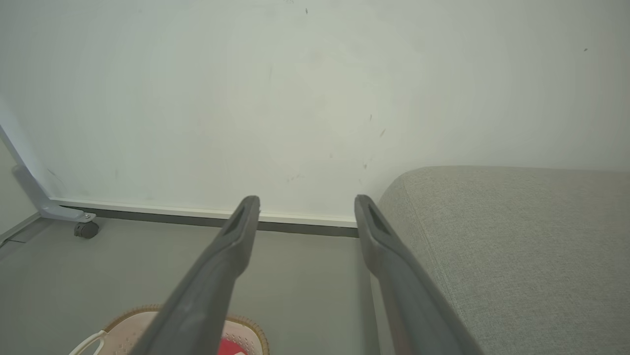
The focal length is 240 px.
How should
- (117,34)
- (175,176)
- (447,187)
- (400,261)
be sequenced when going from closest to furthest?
1. (400,261)
2. (447,187)
3. (117,34)
4. (175,176)

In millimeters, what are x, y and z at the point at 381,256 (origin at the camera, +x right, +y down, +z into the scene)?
(22, 20, 80)

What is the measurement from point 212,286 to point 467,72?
60.0 cm

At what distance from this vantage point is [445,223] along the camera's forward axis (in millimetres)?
327

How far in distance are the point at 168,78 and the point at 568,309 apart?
2.565 feet

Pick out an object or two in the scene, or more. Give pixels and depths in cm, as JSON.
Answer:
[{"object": "seat", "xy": [516, 246], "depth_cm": 26.8}, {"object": "basket", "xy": [131, 323], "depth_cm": 42.4}]

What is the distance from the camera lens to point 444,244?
0.303 metres

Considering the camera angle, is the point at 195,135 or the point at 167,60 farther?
the point at 195,135

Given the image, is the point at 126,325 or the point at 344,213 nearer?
the point at 126,325

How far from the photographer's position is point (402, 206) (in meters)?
0.405

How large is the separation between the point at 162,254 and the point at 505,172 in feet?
2.885

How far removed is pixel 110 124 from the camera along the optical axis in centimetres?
64.3

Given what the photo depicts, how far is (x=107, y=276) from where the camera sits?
0.650 m

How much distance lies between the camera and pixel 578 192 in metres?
0.333

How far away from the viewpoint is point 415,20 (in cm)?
44.6

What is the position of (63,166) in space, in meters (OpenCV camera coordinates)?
(-0.828, -0.095, 0.745)

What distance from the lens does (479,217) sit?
317 mm

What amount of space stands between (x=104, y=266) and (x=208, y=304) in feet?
2.846
